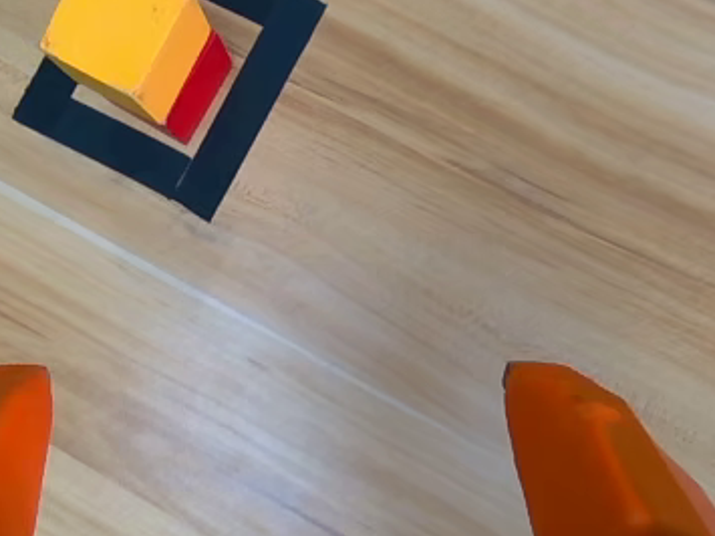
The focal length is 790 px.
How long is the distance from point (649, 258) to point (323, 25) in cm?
16.2

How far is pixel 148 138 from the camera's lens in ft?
1.110

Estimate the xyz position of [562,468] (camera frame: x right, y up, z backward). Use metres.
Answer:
(0.033, -0.032, -0.129)

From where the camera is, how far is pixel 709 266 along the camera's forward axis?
33.1 centimetres

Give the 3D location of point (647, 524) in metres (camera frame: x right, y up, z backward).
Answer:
(0.038, -0.034, -0.107)

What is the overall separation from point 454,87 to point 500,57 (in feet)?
0.071

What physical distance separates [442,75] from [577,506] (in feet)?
0.797

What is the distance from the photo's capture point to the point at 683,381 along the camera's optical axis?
32.8 centimetres

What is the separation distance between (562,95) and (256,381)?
0.169 m

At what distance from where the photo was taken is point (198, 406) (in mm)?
330

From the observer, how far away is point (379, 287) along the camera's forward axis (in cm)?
33.3

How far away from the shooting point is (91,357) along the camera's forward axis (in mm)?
332

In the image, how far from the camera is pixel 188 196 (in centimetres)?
33.6

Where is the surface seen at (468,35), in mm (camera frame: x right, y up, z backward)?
(44, 93, -339)

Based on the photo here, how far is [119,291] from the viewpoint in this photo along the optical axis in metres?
0.334

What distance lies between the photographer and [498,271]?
1.090 feet

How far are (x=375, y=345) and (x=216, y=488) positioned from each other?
91mm
